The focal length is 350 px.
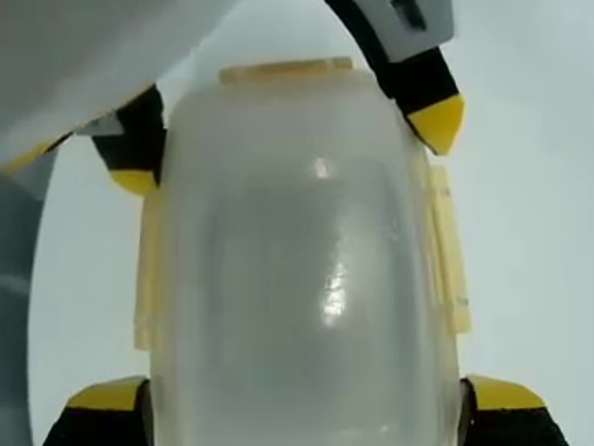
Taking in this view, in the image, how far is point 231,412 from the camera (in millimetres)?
85

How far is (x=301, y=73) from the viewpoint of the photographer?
0.116 meters

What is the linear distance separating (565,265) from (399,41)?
193mm

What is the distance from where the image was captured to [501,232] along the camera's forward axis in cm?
18.8

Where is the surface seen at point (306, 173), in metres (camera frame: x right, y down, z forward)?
(0.003, -0.015, 0.104)

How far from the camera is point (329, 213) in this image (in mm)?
100

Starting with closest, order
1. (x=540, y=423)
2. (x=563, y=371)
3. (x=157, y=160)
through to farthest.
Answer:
(x=540, y=423) < (x=157, y=160) < (x=563, y=371)

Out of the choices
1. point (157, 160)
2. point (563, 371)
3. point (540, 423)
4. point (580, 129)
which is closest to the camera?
point (540, 423)

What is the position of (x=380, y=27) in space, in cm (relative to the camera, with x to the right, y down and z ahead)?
(2.1, -4.9, 7.5)

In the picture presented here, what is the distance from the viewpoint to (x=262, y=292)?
96mm

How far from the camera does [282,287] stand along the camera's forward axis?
0.096 m

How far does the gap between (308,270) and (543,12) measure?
394 mm

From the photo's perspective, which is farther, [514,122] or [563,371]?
[514,122]

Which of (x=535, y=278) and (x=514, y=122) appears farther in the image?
(x=514, y=122)

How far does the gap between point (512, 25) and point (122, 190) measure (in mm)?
369

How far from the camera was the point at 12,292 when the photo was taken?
55.0 cm

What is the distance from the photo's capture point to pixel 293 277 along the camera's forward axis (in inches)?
3.78

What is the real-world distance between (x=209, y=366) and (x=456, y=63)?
26.5cm

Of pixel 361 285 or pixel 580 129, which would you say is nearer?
pixel 361 285

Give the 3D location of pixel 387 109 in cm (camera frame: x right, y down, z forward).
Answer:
(3.0, -3.8, 11.0)

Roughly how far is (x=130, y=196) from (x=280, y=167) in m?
0.156

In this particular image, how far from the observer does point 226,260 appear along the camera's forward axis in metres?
0.099

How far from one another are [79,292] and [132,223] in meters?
0.062
